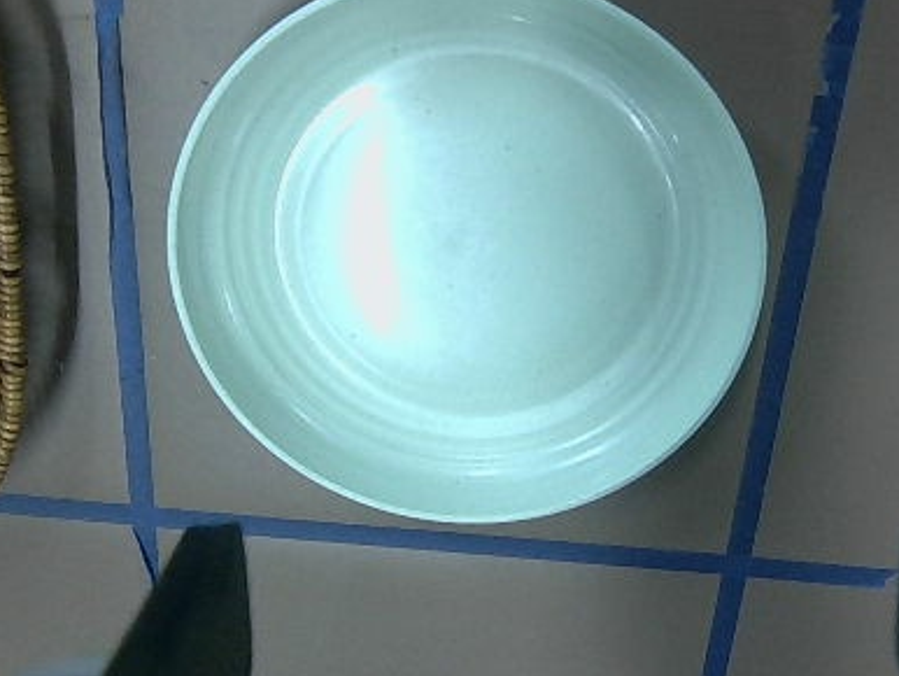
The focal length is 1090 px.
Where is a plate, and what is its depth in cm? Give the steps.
Pixel: (469, 245)
Edge pixels: (168, 244), (767, 244)
Span in pixels = 767 − 168 = 599 px
Real span ≈ 19.6 cm
Depth = focal length × real span / span in pixels = 1090 × 19.6 / 599 = 35.7 cm
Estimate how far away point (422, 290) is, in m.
0.383
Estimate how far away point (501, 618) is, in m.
0.448
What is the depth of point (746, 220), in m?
0.353
